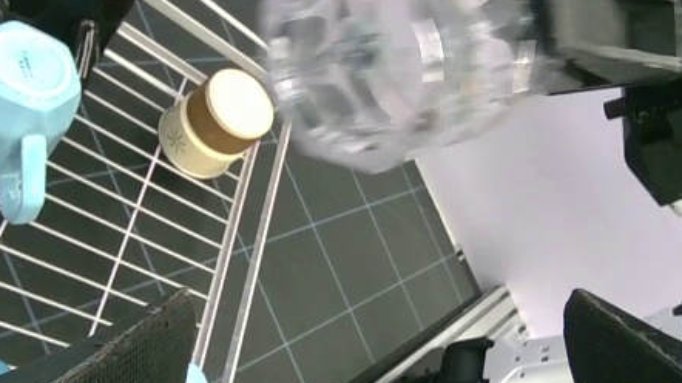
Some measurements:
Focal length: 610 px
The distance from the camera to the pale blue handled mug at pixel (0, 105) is 36.2 centimeters.
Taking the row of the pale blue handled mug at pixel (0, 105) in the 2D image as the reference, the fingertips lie below it.
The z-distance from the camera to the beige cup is 51.3 centimeters.
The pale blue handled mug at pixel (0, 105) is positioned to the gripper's left.
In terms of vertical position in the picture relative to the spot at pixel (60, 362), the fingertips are further up.
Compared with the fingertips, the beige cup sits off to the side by 14.8 centimeters left.
